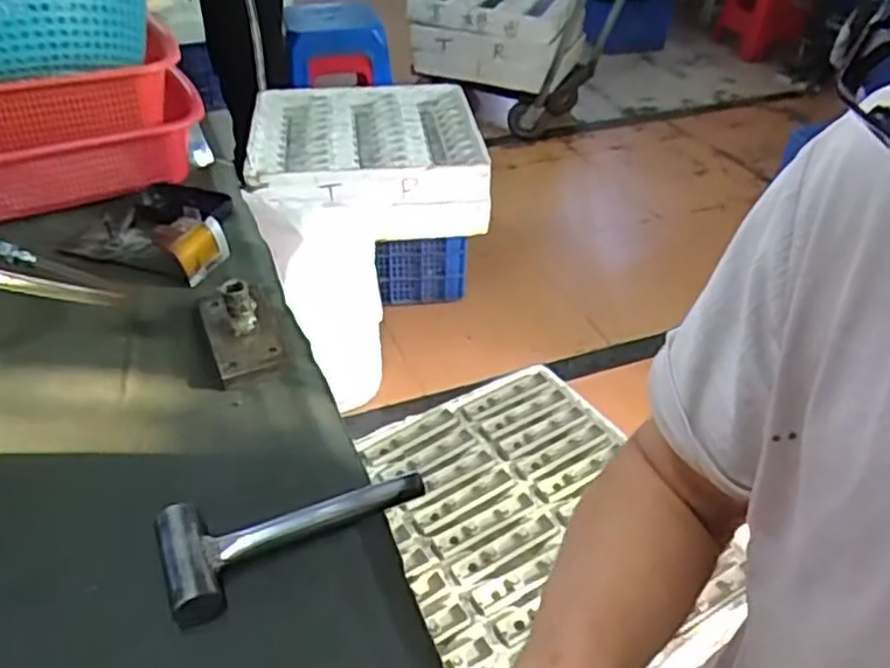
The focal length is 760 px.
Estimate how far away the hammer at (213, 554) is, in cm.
51.3
